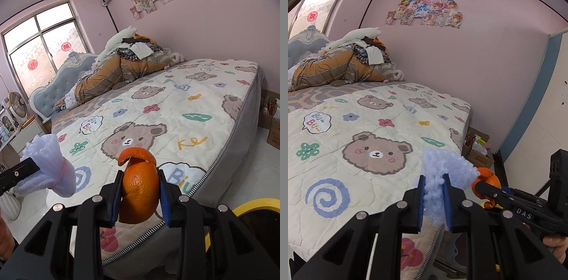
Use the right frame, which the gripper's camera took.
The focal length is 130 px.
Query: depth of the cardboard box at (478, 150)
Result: approximately 1.32 m
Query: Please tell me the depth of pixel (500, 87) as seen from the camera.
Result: approximately 1.41 m
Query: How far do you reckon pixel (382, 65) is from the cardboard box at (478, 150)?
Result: approximately 1.43 m
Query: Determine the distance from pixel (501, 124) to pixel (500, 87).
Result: approximately 0.52 m
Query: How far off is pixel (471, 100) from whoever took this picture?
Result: approximately 1.63 m
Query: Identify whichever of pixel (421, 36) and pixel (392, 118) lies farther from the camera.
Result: pixel (421, 36)
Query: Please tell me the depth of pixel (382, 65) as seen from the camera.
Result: approximately 1.28 m
